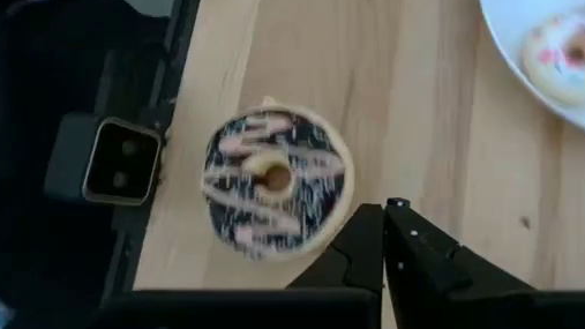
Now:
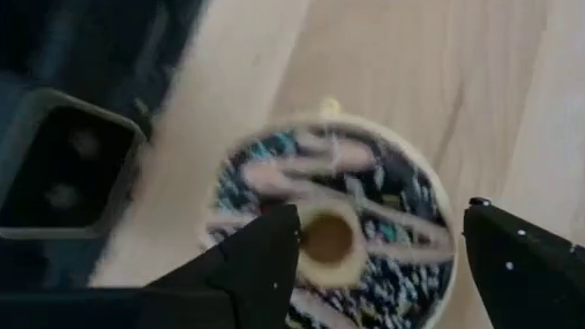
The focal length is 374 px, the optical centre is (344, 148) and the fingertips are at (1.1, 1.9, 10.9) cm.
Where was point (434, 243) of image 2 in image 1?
[329, 164]
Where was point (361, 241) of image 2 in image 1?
[290, 171]
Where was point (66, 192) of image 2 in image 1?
[122, 176]
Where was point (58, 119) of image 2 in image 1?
[108, 132]
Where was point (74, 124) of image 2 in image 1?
[120, 138]
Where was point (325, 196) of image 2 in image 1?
[267, 149]
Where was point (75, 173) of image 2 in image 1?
[126, 165]
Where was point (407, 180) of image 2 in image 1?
[310, 131]
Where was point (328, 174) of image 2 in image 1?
[266, 136]
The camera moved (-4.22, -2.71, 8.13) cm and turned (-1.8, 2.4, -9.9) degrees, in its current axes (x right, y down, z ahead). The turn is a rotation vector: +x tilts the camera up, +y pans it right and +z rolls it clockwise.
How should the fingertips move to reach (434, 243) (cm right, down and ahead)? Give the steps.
Match in image 1: (329, 164)
Lens distortion: small
With the camera's turn undone = (329, 164) rotated by (1.8, -2.4, 9.9) degrees = (312, 148)
Disparity in x = 312 - 434 = -122 px
Pixels from centre = 312 - 344 = -32 px
Depth = (focal length · move right - pixels from centre · move ahead) / disparity = (374 · (-4.22) - (-32) · 8.13) / (-122) = (-1578.28 - (-260.16)) / (-122) = -1318.12 / (-122) = 10.8 cm
Right of the camera = (x - centre x) · depth / focal length = (434 - 344) · 10.8 / 374 = 2.6 cm
Down from the camera = (y - centre y) · depth / focal length = (243 - 148) · 10.8 / 374 = 2.7 cm
Offset = (right, down, depth) - fingertips = (2.6, 2.7, 10.8) - (1.1, 1.9, 10.9) = (1.5, 0.8, -0.1) cm
Would closing now pinch that exact spot? yes
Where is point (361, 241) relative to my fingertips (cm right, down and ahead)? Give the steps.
Match in image 1: (290, 171)
Lens distortion: small
With the camera's turn undone = (290, 171) rotated by (1.8, -2.4, 9.9) degrees = (272, 148)
Disparity in y = 148 - 241 = -93 px
Pixels from centre = 148 - 148 = 0 px
Depth = (focal length · move down - pixels from centre · move ahead) / disparity = (374 · (-2.71) - 0 · 8.13) / (-93) = (-1013.54 - 0) / (-93) = -1013.54 / (-93) = 10.9 cm
Right of the camera = (x - centre x) · depth / focal length = (361 - 344) · 10.9 / 374 = 0.5 cm
Down from the camera = (y - centre y) · depth / focal length = (241 - 148) · 10.9 / 374 = 2.7 cm
Offset = (right, down, depth) - fingertips = (0.5, 2.7, 10.9) - (1.1, 1.9, 10.9) = (-0.6, 0.8, 0.0) cm
Would closing now pinch that exact spot? yes
